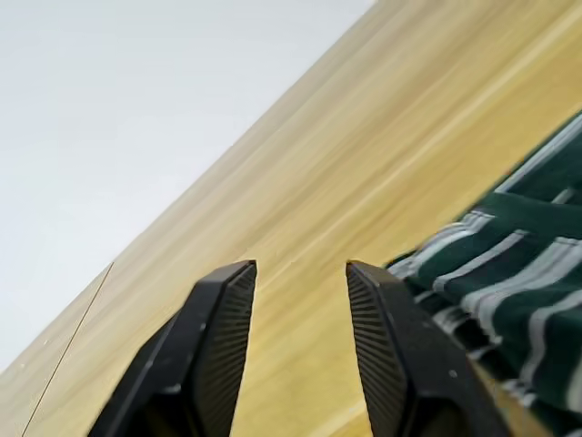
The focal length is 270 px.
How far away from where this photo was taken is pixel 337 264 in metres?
0.196

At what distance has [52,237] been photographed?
59.9 cm

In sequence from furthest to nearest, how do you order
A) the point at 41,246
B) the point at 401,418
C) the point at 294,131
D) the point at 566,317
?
the point at 41,246, the point at 294,131, the point at 566,317, the point at 401,418

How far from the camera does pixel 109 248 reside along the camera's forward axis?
64.5 cm

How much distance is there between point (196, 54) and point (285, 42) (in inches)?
6.41

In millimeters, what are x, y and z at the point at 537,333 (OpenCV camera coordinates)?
(90, 36, 102)

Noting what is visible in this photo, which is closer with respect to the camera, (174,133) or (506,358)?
(506,358)

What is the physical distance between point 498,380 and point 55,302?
88.2 cm

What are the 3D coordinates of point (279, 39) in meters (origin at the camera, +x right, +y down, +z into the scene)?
(-0.030, -0.359, 0.505)

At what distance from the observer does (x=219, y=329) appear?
0.065 m

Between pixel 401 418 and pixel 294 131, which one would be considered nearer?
pixel 401 418

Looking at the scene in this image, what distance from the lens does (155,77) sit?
499 mm

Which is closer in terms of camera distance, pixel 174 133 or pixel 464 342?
pixel 464 342

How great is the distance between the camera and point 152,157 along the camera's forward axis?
56.7 cm

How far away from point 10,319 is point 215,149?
660mm

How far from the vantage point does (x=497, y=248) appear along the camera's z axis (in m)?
0.132

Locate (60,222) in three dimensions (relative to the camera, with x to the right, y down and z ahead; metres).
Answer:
(-0.505, -0.029, 0.590)

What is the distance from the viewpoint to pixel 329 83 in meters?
0.449

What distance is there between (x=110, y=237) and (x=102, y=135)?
0.227m

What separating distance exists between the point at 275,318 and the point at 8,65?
0.637m

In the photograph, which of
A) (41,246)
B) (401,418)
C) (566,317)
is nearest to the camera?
(401,418)

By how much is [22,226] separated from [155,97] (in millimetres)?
398

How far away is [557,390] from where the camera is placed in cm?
9.7
